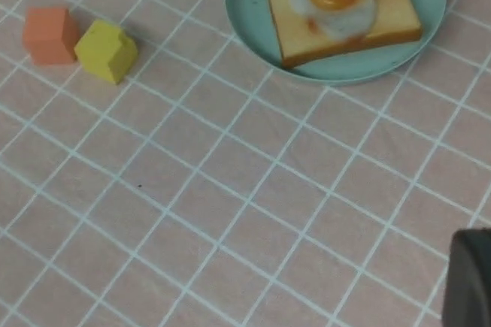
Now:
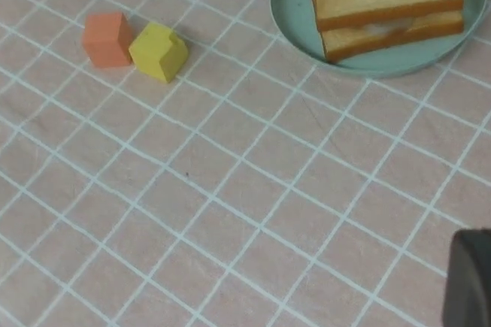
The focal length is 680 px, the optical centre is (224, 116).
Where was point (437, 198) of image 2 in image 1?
[396, 215]
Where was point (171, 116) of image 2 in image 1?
[121, 121]
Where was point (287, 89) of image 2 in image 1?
[243, 94]
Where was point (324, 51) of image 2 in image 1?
[281, 56]
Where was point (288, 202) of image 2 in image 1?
[245, 217]
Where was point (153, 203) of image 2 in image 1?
[104, 217]
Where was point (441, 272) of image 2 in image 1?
[399, 292]
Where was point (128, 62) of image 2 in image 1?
[73, 60]
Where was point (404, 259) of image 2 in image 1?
[364, 279]
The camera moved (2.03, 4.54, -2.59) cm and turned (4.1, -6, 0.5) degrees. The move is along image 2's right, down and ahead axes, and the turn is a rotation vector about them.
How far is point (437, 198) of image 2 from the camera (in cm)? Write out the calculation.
Same point in image 1: (396, 215)
Lens distortion: small
With the camera's turn undone = (396, 215) rotated by (-4.1, 6, -0.5) degrees = (478, 268)
Disparity in y = 268 − 198 = 70 px
Pixels from centre = 268 − 116 = 152 px
Depth = (focal length × move down − pixels from centre × move ahead) / disparity = (680 × 4.54 − 152 × (-2.59)) / 70 = (3087.2 − (-393.68)) / 70 = 3480.88 / 70 = 49.7 cm
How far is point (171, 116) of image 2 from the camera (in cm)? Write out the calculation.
Same point in image 1: (121, 121)
Lens distortion: small
With the camera's turn undone = (121, 121) rotated by (-4.1, 6, -0.5) degrees = (193, 170)
Disparity in y = 170 − 116 = 54 px
Pixels from centre = 170 − 116 = 54 px
Depth = (focal length × move down − pixels from centre × move ahead) / disparity = (680 × 4.54 − 54 × (-2.59)) / 54 = (3087.2 − (-139.86)) / 54 = 3227.06 / 54 = 59.8 cm
